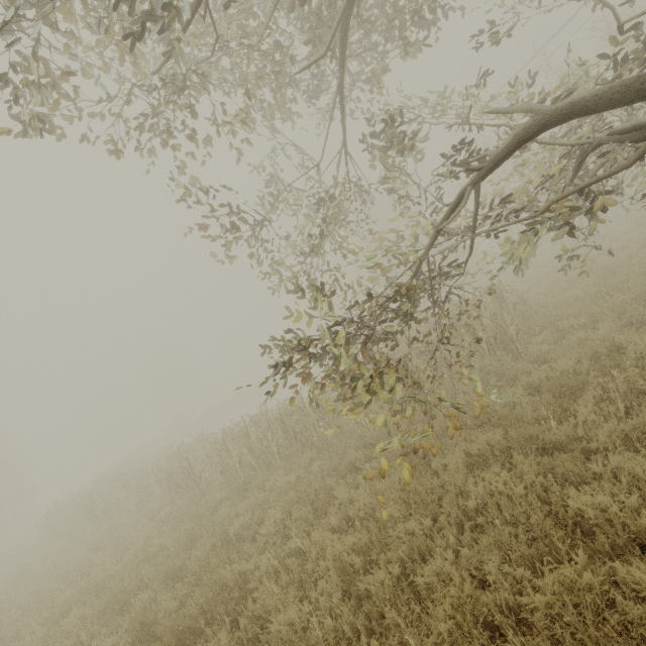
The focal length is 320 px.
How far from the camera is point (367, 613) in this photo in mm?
3576

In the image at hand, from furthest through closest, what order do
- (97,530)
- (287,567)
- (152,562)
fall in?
1. (97,530)
2. (152,562)
3. (287,567)

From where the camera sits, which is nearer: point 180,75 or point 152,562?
point 180,75

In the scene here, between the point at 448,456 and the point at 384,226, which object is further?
the point at 384,226

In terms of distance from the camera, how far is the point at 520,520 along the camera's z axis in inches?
143

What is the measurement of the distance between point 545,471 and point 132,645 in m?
7.30

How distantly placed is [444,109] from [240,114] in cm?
375

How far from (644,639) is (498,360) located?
622 cm

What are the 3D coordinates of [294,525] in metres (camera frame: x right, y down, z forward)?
(-0.53, 3.70, 5.91)

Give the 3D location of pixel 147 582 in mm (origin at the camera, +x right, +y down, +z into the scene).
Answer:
(-3886, 5768, 7168)

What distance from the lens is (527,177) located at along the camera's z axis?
4.96 meters

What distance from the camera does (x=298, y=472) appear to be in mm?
8703

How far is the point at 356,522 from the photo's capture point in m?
5.18

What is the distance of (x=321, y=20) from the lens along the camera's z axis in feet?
19.0

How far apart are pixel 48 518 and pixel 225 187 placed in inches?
905

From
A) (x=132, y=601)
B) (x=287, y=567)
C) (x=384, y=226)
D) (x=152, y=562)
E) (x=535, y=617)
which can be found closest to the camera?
(x=535, y=617)

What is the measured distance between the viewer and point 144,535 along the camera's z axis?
973cm

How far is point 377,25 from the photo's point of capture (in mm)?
7297

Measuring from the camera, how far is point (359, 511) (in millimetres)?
5535

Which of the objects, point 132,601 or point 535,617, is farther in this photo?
point 132,601

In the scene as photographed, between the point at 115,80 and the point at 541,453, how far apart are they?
7643mm

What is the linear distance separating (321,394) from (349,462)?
356 centimetres
